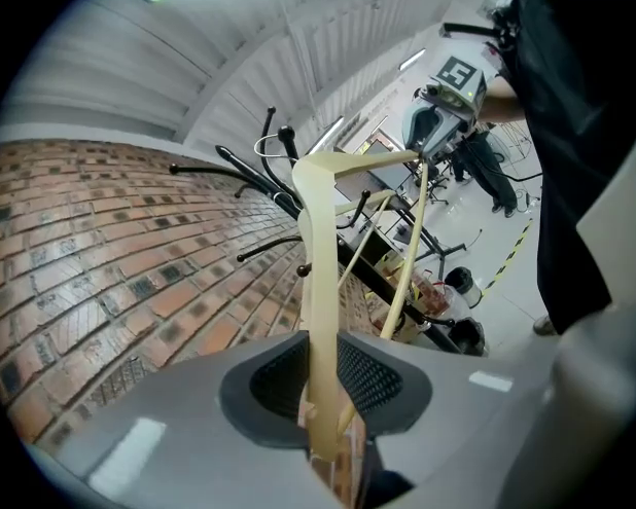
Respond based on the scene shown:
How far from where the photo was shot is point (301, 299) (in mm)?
581

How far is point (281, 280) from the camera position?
0.594m

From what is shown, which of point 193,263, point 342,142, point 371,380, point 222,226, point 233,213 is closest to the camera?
point 371,380

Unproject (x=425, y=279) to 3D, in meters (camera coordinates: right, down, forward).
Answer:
(0.568, 0.131, 0.720)

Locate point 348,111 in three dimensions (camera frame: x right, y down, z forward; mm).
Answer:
(700, -3349, 2838)

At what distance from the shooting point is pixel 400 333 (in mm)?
842

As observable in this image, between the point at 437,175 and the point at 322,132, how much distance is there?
9.099ft

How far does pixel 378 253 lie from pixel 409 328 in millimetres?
694

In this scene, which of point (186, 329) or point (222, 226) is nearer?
point (186, 329)

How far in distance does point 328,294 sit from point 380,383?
0.068 metres

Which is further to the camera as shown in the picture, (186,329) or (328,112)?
(328,112)

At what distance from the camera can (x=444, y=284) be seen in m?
0.947

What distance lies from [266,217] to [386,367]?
104.9 cm

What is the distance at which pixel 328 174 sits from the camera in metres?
0.143

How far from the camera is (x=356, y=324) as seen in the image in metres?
0.724

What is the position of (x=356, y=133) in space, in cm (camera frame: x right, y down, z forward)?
(125.0, -397.5, 424.4)

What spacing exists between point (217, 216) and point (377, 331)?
39.52 inches

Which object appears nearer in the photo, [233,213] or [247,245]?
[247,245]

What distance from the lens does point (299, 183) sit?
137mm

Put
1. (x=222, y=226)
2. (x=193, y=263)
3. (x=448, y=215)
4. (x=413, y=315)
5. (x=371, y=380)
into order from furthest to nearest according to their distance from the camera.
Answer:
(x=448, y=215) → (x=222, y=226) → (x=413, y=315) → (x=193, y=263) → (x=371, y=380)

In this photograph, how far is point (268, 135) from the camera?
1968 millimetres

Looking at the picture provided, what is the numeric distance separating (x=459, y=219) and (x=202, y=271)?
296.5cm

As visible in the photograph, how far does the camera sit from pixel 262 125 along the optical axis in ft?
5.644
